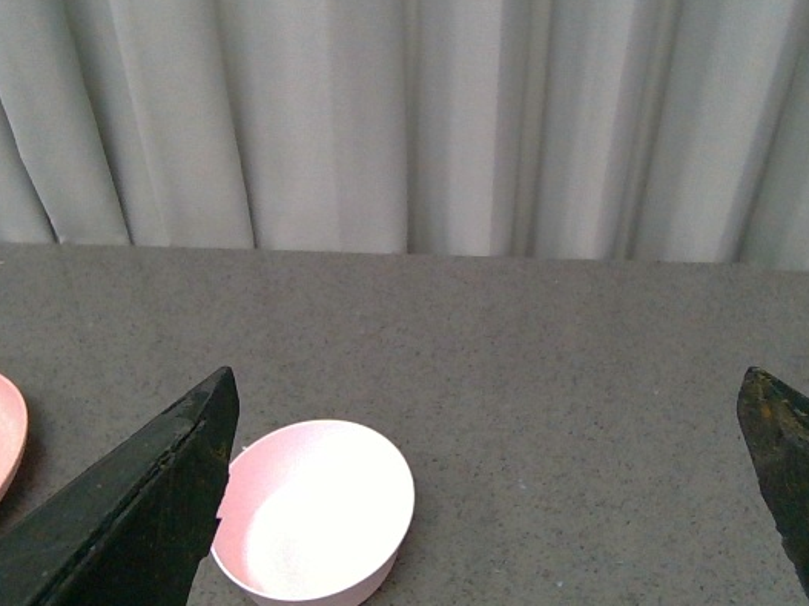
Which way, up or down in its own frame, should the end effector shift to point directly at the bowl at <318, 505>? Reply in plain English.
In the gripper's own frame, pointing straight at the bowl at <318, 505> requires the gripper to move down.
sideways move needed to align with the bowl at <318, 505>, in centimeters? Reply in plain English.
With respect to the gripper tips, the lateral displacement of the bowl at <318, 505> is 8.1 centimeters to the left.
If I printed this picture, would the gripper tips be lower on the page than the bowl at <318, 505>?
No.
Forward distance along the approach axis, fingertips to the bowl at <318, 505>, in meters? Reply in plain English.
Depth-wise, along the approach, the bowl at <318, 505> lies in front of the fingers by 0.191 meters.
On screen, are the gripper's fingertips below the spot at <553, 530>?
No.
